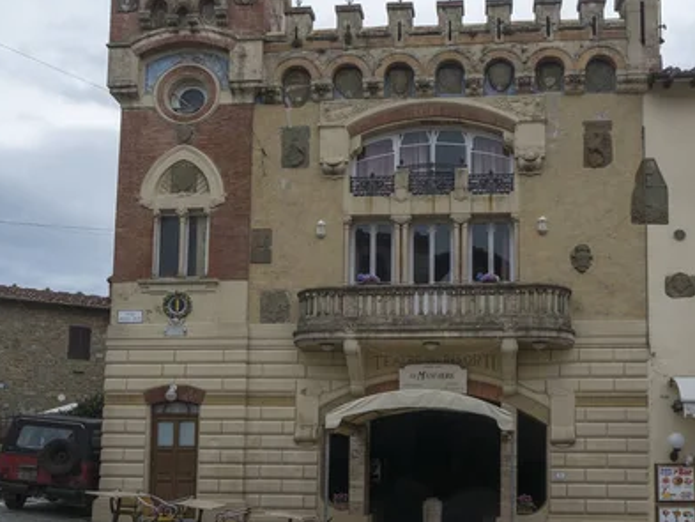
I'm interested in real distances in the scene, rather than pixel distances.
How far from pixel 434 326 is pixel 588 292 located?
3360 millimetres

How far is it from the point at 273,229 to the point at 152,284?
2.92 m

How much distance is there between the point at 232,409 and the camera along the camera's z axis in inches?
944

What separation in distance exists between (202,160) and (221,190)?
848mm

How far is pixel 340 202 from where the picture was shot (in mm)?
24201

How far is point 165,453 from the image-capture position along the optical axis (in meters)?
24.4

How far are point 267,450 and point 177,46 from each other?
9276mm

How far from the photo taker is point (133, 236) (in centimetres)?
2503

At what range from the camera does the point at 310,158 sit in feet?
80.2

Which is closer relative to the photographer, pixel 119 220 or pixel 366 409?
pixel 366 409

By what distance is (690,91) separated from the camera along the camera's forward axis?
2302 cm

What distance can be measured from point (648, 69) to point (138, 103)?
11.3 meters

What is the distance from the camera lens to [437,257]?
23.9m

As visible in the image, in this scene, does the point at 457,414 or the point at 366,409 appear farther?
the point at 457,414

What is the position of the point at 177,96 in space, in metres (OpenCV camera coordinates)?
(-3.86, -3.75, 25.49)

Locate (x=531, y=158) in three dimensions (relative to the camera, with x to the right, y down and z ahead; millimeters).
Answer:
(3895, -2174, 23337)

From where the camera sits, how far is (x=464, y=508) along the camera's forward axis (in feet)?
80.8

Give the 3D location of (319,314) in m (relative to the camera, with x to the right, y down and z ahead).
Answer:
(-0.58, 1.10, 23.15)

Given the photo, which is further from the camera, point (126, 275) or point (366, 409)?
point (126, 275)

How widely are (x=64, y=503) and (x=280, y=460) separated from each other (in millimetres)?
5899

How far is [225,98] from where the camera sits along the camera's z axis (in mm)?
25024
